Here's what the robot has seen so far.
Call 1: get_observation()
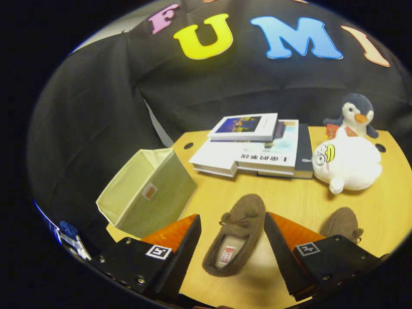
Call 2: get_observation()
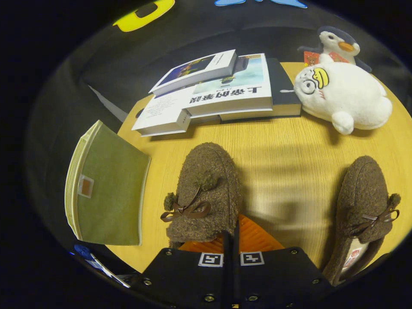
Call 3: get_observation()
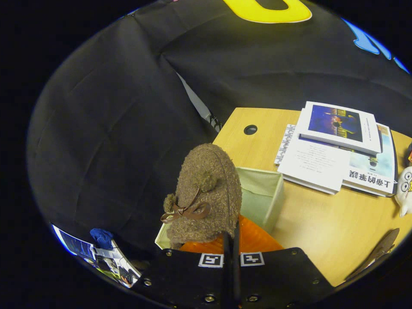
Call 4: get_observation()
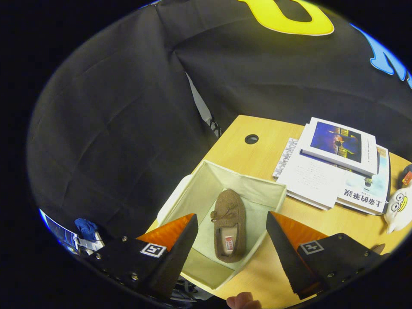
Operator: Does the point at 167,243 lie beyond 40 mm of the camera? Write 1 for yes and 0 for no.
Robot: 1
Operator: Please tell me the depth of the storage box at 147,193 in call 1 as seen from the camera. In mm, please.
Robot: 301
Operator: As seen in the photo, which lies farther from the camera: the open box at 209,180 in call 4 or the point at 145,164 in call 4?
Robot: point at 145,164 in call 4
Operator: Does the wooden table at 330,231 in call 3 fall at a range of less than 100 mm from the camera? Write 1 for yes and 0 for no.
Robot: 0
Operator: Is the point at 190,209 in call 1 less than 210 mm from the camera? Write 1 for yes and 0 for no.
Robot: 0
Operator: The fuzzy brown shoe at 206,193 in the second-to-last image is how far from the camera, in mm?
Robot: 125
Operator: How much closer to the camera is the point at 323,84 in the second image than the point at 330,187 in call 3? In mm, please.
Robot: 79
